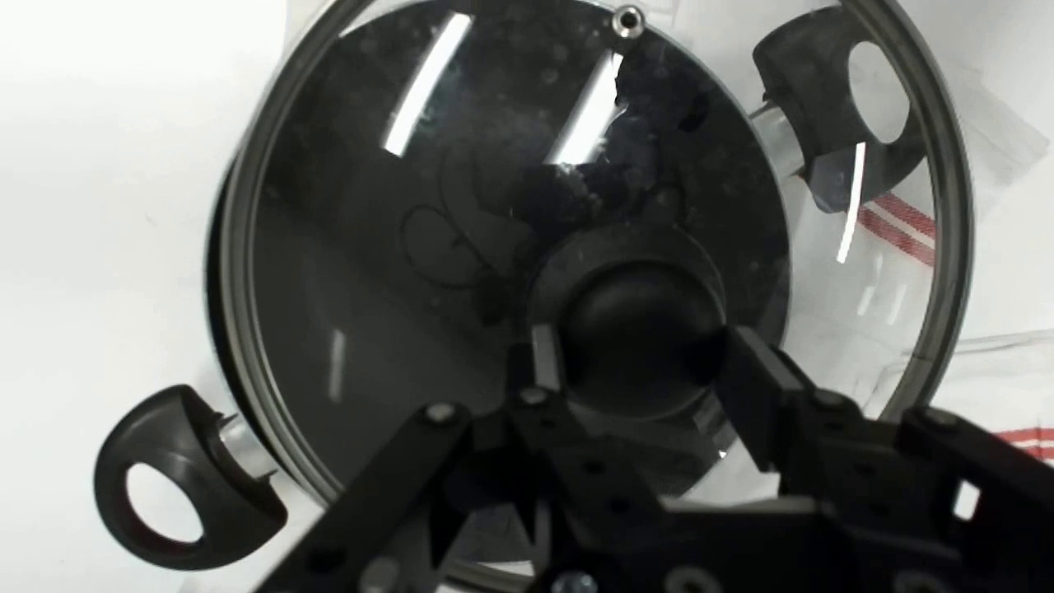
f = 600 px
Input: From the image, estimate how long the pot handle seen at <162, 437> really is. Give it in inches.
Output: It comes to about 3.1 in.
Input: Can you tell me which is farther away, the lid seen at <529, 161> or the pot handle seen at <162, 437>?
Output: The pot handle is deeper.
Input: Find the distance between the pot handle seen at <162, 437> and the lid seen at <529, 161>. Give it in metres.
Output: ~0.191 m
